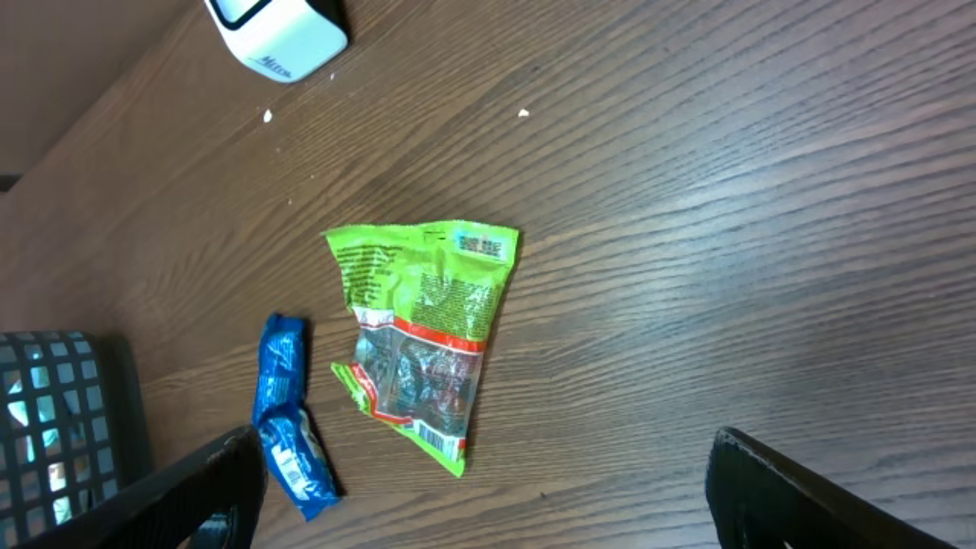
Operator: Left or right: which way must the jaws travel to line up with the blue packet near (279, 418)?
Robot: Left.
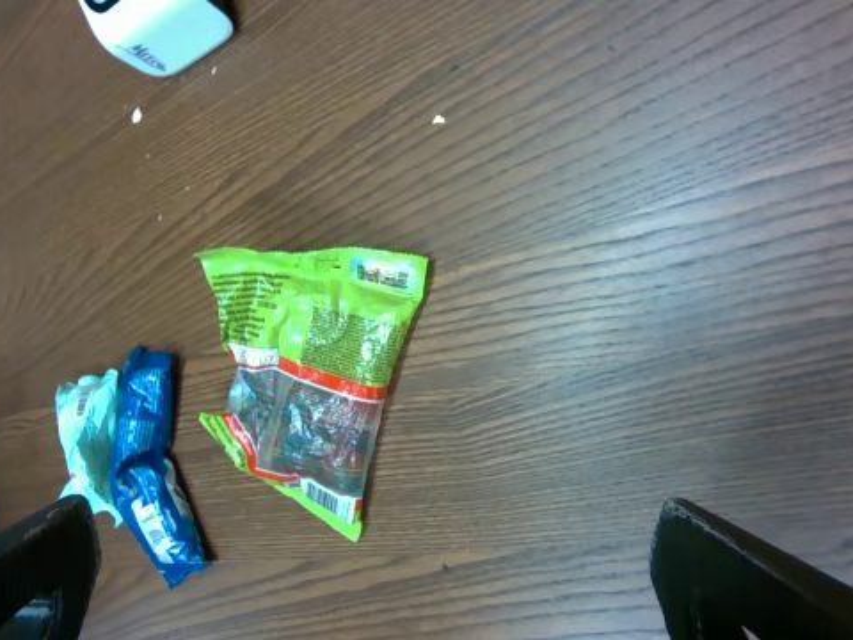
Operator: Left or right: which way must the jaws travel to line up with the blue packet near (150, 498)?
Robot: Left.
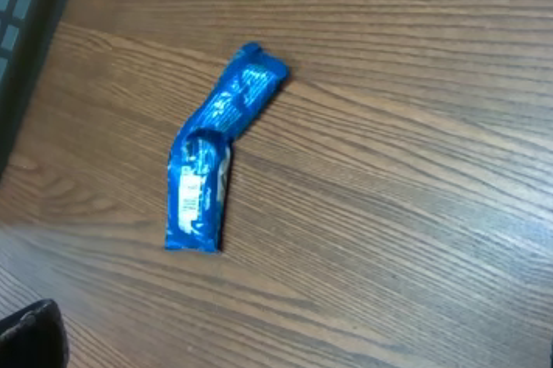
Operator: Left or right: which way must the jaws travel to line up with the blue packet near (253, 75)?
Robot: Left.
